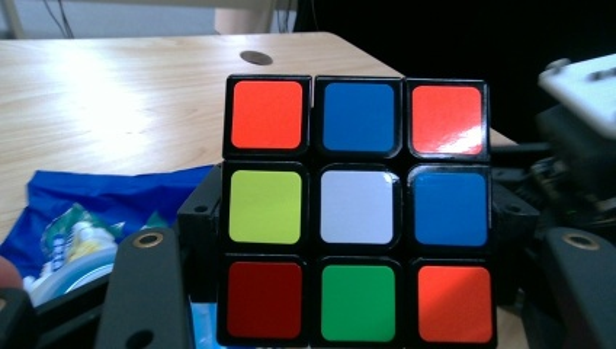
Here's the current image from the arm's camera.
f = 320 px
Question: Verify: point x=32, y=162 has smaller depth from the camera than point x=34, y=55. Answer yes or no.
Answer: yes

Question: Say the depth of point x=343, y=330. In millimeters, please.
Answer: about 73 millimetres

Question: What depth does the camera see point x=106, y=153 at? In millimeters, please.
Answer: about 253 millimetres

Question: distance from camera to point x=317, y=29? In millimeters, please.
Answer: about 1349 millimetres

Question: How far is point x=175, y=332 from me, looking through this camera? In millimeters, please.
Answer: about 48 millimetres

